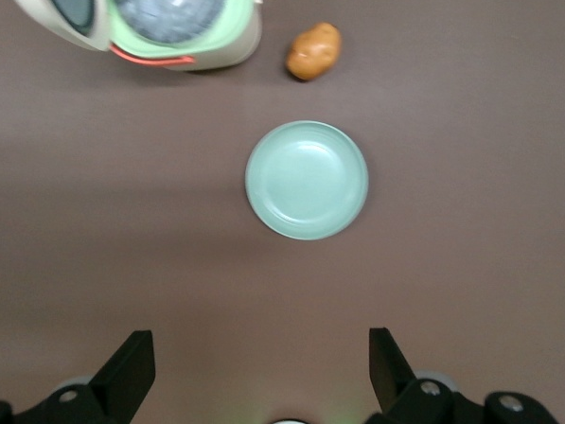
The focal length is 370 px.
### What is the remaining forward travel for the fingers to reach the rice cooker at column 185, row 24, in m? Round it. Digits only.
0.31

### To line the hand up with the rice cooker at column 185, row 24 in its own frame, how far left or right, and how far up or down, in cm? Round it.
left 11; up 22

